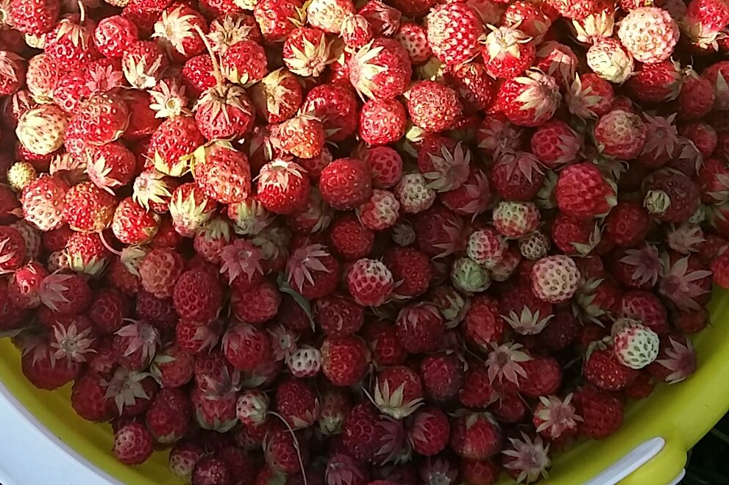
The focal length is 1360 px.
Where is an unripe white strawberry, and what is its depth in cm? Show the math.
Position in the image: (634, 343)
Edge pixels: (615, 321), (651, 363)
Apparent span = sqrt((651 - 615)**2 + (363 - 321)**2) = 55 px
Actual span ~ 1.5 cm
Depth = focal length * actual span / apparent span = 1360 * 1.5 / 55 = 37.1 cm
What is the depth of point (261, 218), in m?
0.367
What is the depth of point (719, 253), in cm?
36.8
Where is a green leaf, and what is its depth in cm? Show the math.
Position in the image: (296, 297)
Edge pixels: (279, 274), (314, 328)
Apparent span = sqrt((314 - 279)**2 + (328 - 274)**2) = 64 px
Actual span ~ 1.7 cm
Depth = focal length * actual span / apparent span = 1360 * 1.7 / 64 = 36.1 cm
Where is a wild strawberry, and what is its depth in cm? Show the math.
Position in the image: (454, 33)
Edge pixels: (449, 4), (460, 63)
Apparent span = sqrt((460 - 449)**2 + (63 - 4)**2) = 60 px
Actual span ~ 1.6 cm
Depth = focal length * actual span / apparent span = 1360 * 1.6 / 60 = 36.3 cm
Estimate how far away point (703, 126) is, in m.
0.379
